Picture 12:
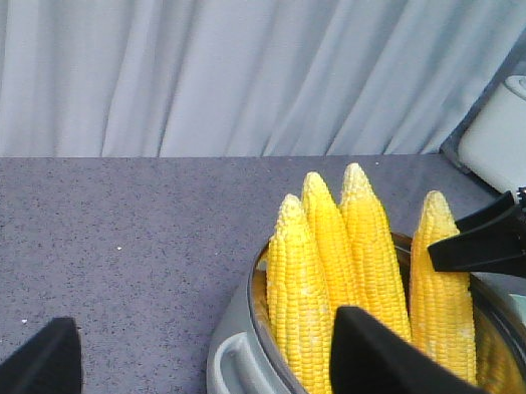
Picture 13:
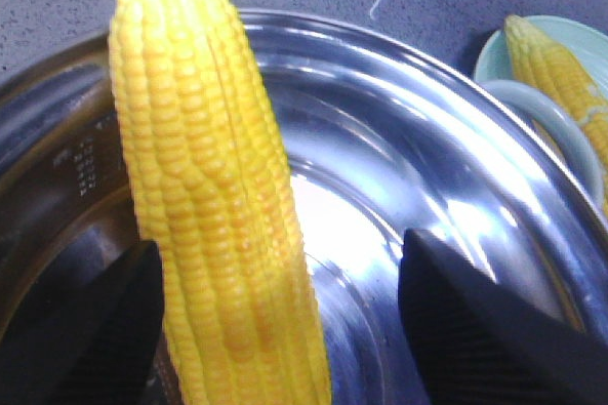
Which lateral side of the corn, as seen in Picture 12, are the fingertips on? left
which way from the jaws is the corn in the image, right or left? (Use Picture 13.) left
